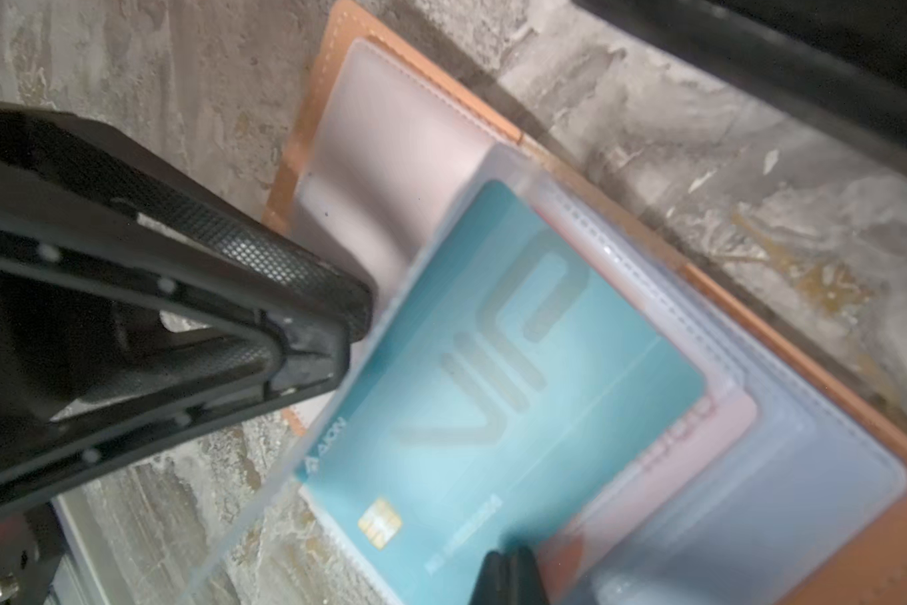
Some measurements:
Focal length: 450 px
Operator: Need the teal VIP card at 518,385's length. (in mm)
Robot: Approximately 82 mm.
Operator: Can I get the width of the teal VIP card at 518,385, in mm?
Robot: Approximately 56 mm.
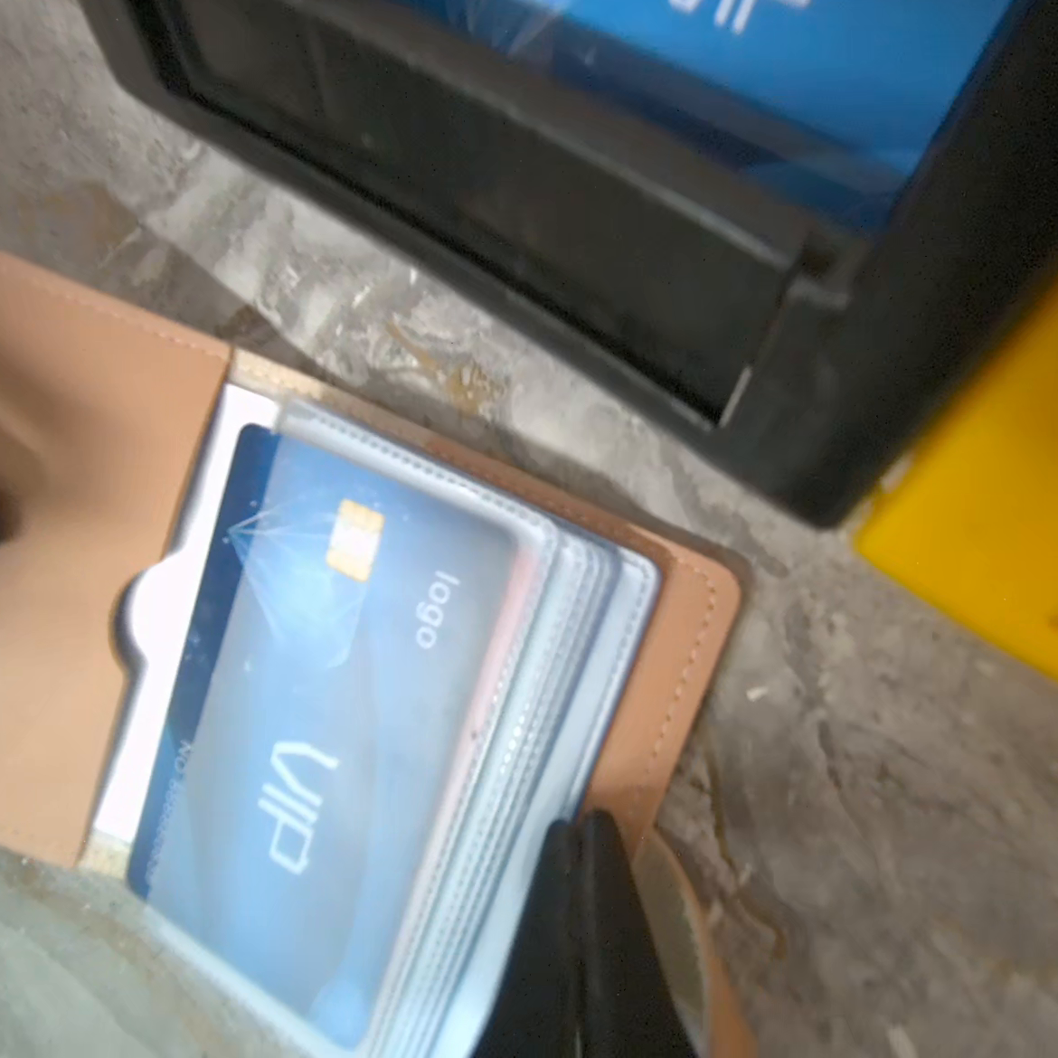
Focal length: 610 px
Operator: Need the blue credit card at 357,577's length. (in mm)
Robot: Approximately 86 mm.
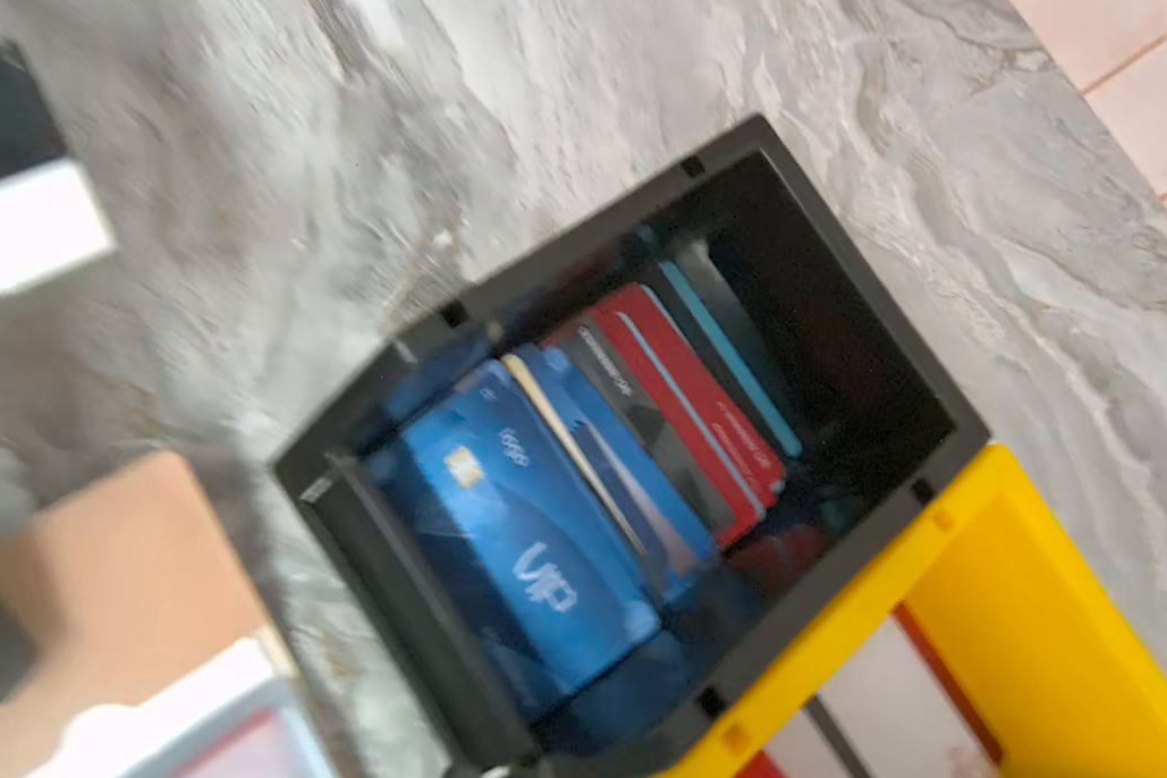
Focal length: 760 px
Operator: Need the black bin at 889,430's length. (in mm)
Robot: Approximately 182 mm.
